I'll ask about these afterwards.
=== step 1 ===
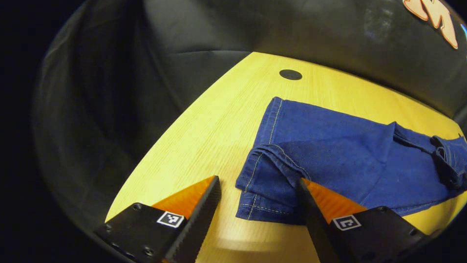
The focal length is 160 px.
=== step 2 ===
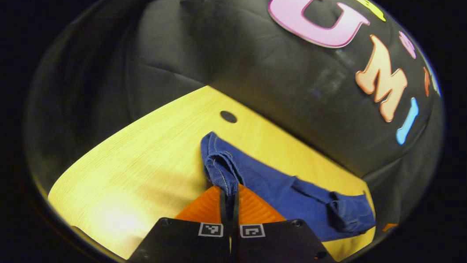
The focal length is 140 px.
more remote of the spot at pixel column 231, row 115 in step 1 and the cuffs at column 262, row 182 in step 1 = the spot at pixel column 231, row 115 in step 1
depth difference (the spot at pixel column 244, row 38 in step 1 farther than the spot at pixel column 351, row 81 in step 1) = 3.0 in
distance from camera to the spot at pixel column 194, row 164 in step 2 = 8.6 in
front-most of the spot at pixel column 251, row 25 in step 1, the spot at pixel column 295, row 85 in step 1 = the spot at pixel column 295, row 85 in step 1
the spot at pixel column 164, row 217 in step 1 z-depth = 3.0 in
